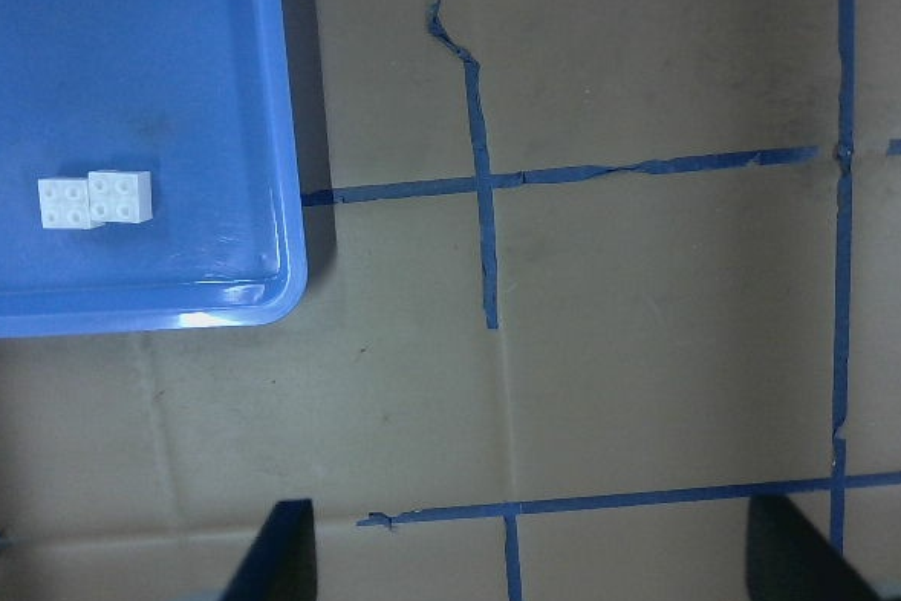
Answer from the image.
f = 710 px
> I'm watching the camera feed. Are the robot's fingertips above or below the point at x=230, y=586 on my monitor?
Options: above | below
above
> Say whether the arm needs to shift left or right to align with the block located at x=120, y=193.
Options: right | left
left
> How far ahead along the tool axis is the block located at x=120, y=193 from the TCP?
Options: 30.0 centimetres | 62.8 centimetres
30.0 centimetres
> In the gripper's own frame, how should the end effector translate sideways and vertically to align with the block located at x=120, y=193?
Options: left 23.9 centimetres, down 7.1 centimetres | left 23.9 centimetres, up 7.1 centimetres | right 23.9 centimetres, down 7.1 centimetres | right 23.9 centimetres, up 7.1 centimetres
left 23.9 centimetres, up 7.1 centimetres
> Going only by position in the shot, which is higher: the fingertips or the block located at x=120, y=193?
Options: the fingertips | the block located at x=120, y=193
the block located at x=120, y=193
